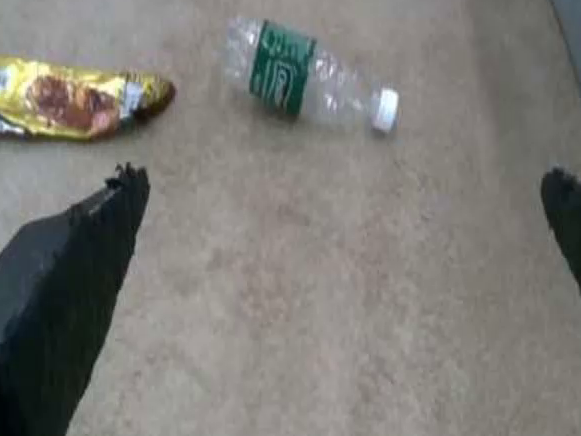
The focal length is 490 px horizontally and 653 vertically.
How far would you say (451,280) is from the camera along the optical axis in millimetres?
410

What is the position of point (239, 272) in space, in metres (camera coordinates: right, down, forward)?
(-0.041, 0.033, 0.401)

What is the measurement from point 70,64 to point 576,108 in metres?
0.570

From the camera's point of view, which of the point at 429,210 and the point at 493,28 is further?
the point at 493,28

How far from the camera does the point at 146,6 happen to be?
60.3 cm

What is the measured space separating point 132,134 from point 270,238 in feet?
0.543

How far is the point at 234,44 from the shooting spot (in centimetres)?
46.7

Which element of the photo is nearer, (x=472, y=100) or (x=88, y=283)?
(x=88, y=283)

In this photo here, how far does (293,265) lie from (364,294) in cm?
6.1

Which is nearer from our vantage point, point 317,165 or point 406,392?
point 406,392

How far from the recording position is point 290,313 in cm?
38.3

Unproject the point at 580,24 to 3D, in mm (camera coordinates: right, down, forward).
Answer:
(353, -177, 572)

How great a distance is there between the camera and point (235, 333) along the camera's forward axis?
372mm

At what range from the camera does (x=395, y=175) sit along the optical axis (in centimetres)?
47.2

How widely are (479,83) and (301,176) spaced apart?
0.251 meters

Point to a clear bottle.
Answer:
(307, 77)

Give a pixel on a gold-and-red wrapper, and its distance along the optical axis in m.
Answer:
(63,98), 0.485 m

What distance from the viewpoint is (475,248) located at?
0.429m

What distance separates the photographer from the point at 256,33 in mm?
469
